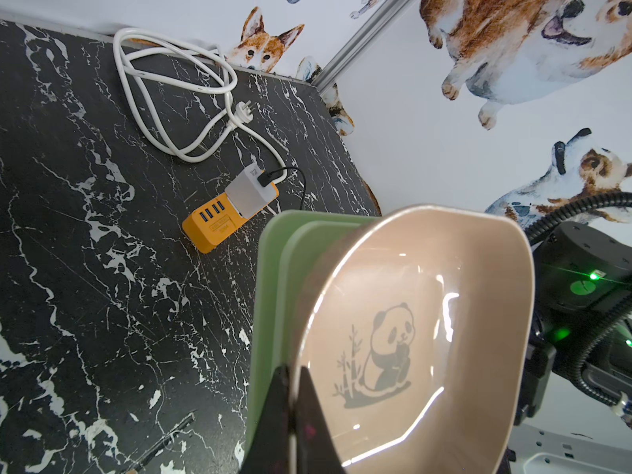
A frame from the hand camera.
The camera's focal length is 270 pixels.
Question: Say the depth of the orange power strip at (209,232).
Answer: Approximately 31.3 centimetres.

Question: Report the depth value at pixel (565,154).
Answer: Roughly 55.6 centimetres.

Question: Estimate the distance that separates the orange power strip at (209,232) and pixel (565,154).
Answer: About 67.3 centimetres apart.

Question: does pixel (109,155) sit further than 50 centimetres away from the lens
Answer: No.

Question: depth of pixel (489,134)
Answer: Pixel (489,134) sits about 60.6 centimetres away.

Question: How far apart are pixel (264,187) and pixel (19,442) in real space, point to point?
Answer: It's about 29.4 centimetres.

